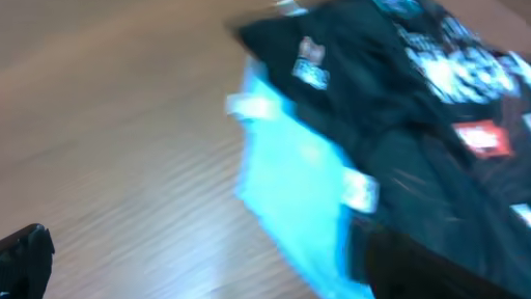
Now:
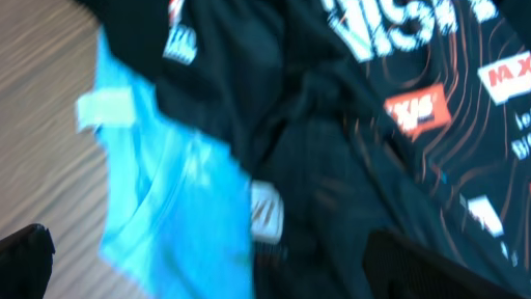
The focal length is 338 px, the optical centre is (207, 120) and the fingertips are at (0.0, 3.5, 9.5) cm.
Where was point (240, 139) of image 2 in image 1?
[351, 140]
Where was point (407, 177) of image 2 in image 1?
[468, 181]
